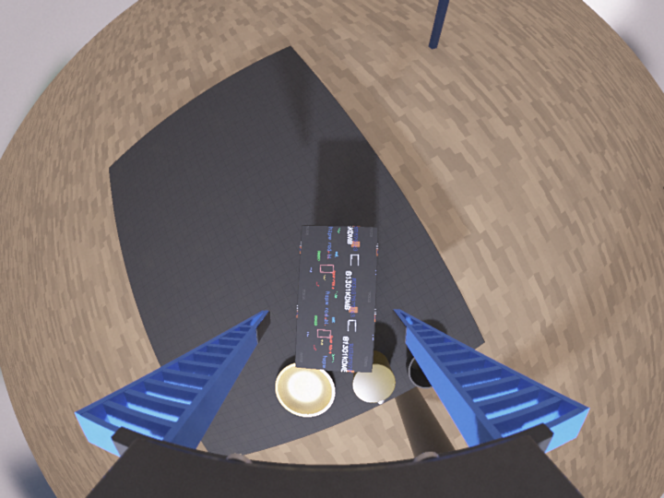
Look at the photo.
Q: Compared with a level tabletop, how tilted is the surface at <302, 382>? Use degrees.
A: 0
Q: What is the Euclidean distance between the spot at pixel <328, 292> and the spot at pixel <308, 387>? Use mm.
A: 234
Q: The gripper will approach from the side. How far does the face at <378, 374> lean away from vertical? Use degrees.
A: 90
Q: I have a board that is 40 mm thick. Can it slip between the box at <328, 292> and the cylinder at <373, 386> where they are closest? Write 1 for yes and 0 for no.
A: 0
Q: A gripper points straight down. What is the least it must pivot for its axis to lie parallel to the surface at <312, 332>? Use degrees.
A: 90
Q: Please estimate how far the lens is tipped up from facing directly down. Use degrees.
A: 10
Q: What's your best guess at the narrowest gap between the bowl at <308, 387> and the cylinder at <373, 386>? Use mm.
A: 33
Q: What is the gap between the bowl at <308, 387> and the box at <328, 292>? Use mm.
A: 42
